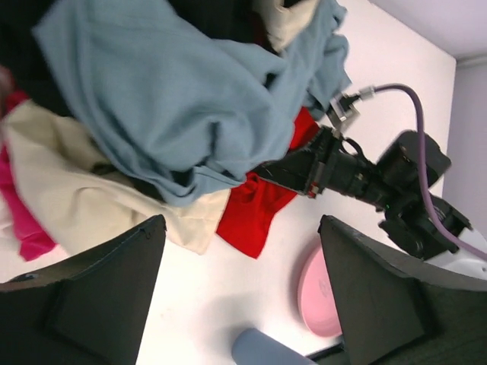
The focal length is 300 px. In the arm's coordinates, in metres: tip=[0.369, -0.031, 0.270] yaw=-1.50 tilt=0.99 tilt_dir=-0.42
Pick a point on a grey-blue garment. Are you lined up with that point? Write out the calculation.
Grey-blue garment: pixel (175, 102)
Spot straight below the gripper: (169, 203)
Gap right in the picture ≈ -0.010 m, ignoring height (the point only appears right of the landing spot because of the viewpoint)
Gap up in the picture ≈ 0.068 m
Picture right, in the arm's axes = (cos(yaw), sin(yaw)) = (cos(-1.50), sin(-1.50)) = (0.071, -0.997)
Picture up, in the arm's axes = (-sin(yaw), cos(yaw)) = (0.997, 0.071)
Move = gap right · picture right + gap up · picture up = -0.010 · (0.071, -0.997) + 0.068 · (0.997, 0.071) = (0.067, 0.015) m
New position = tip + move = (0.369, -0.031) + (0.067, 0.015) = (0.436, -0.016) m
Distance to move = √(0.067² + 0.015²) = 0.069 m
Lined up (within 0.02 m)? 0.069 ≥ 0.02, so no
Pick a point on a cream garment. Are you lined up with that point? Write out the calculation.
Cream garment: pixel (84, 208)
Spot straight below the gripper: (169, 203)
Gap right in the picture ≈ -0.056 m
Gap up in the picture ≈ -0.002 m
Picture right, in the arm's axes = (cos(yaw), sin(yaw)) = (cos(-1.50), sin(-1.50)) = (0.071, -0.997)
Picture up, in the arm's axes = (-sin(yaw), cos(yaw)) = (0.997, 0.071)
Move = gap right · picture right + gap up · picture up = -0.056 · (0.071, -0.997) + (-0.002) · (0.997, 0.071) = (-0.006, 0.056) m
New position = tip + move = (0.369, -0.031) + (-0.006, 0.056) = (0.363, 0.025) m
Distance to move = √((-0.006)² + 0.056²) = 0.056 m
Lined up (within 0.02 m)? 0.056 ≥ 0.02, so no
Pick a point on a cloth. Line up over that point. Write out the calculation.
Cloth: pixel (254, 201)
Spot straight below the gripper: (169, 203)
Gap right in the picture ≈ 0.175 m
Gap up in the picture ≈ -0.020 m
Picture right, in the arm's axes = (cos(yaw), sin(yaw)) = (cos(-1.50), sin(-1.50)) = (0.071, -0.997)
Picture up, in the arm's axes = (-sin(yaw), cos(yaw)) = (0.997, 0.071)
Move = gap right · picture right + gap up · picture up = 0.175 · (0.071, -0.997) + (-0.020) · (0.997, 0.071) = (-0.008, -0.176) m
New position = tip + move = (0.369, -0.031) + (-0.008, -0.176) = (0.361, -0.207) m
Distance to move = √((-0.008)² + (-0.176)²) = 0.176 m
Lined up already (within 0.02 m)? 0.176 ≥ 0.02, so no
